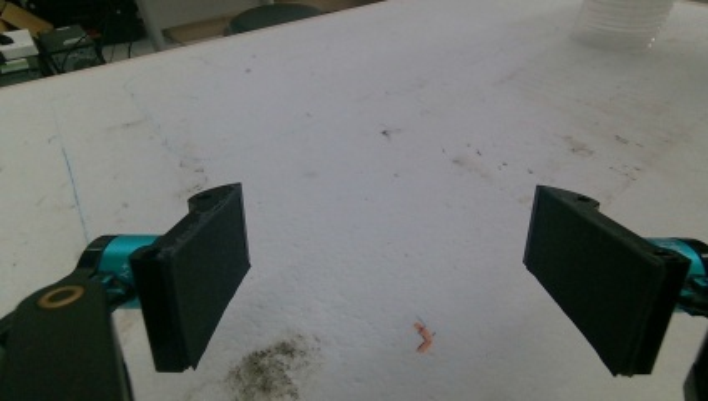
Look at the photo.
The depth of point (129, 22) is 178.0 cm.
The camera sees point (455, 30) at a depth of 39.2 cm.
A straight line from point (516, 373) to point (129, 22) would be 223.8 cm long.
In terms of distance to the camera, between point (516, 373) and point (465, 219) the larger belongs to point (465, 219).
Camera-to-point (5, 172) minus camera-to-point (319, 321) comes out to 7.3 cm.
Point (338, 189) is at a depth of 19.2 cm.
